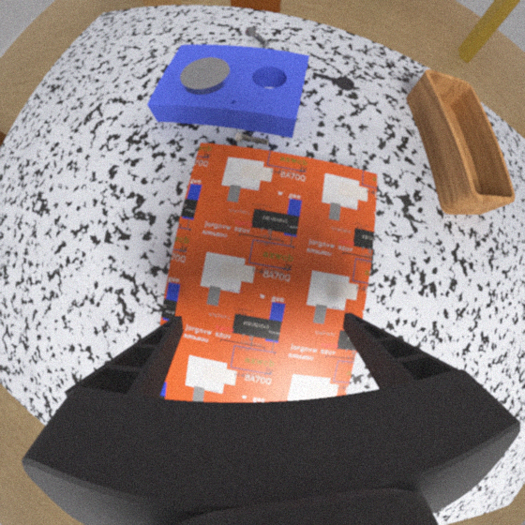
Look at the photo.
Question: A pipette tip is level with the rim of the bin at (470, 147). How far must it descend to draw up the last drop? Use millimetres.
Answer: 45

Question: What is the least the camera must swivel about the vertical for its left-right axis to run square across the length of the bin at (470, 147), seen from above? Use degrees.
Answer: 7

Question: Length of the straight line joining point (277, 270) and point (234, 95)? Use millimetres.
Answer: 157

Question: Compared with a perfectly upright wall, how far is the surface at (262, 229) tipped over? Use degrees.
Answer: 90

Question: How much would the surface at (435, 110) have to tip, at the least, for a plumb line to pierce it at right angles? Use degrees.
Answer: 90

